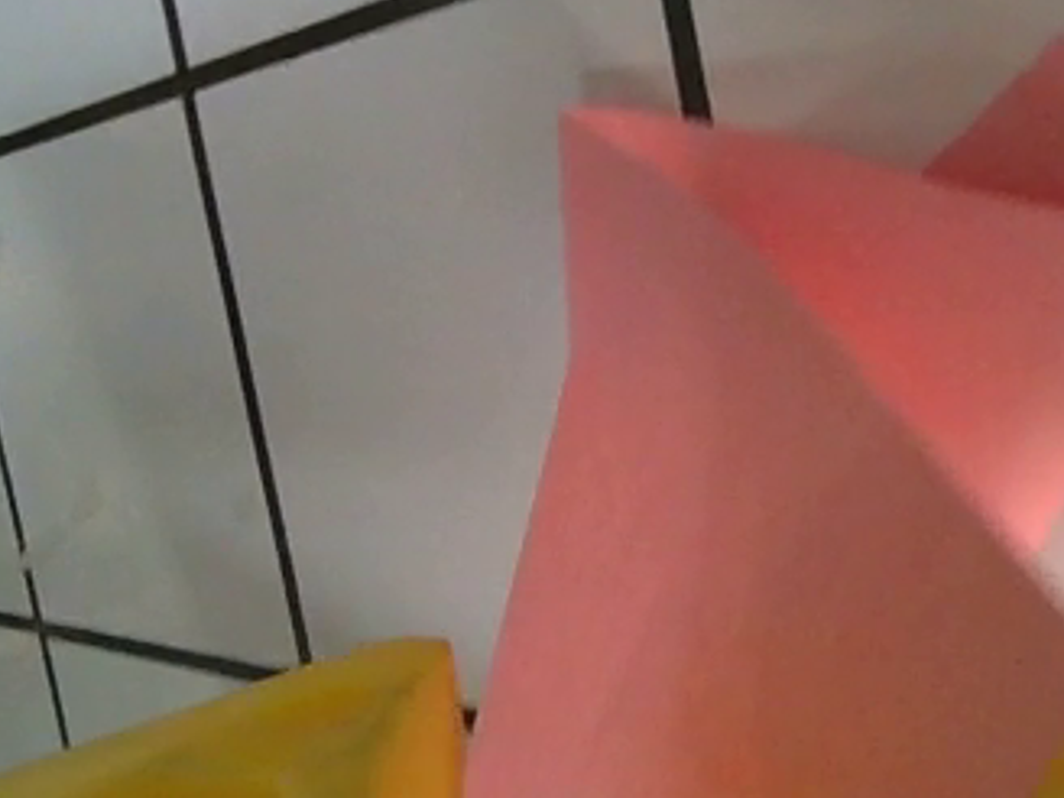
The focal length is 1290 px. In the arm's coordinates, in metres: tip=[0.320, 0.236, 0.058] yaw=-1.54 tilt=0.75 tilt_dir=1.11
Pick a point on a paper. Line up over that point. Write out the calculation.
Paper: pixel (832, 329)
Going straight down, the gripper lands at: (959, 530)
Error right in the picture ≈ -0.010 m
Error up in the picture ≈ 0.019 m
Picture right, in the arm's axes = (cos(yaw), sin(yaw)) = (cos(-1.54), sin(-1.54)) = (0.031, -1.000)
Picture up, in the arm's axes = (-sin(yaw), cos(yaw)) = (1.000, 0.031)
Move = error right × picture right + error up × picture up = -0.010 × (0.031, -1.000) + 0.019 × (1.000, 0.031) = (0.019, 0.011) m
Goal = tip + move = (0.320, 0.236) + (0.019, 0.011) = (0.339, 0.247) m
Distance to move = √(0.019² + 0.011²) = 0.022 m
Already lined up (within 0.02 m)? 0.022 ≥ 0.02, so no
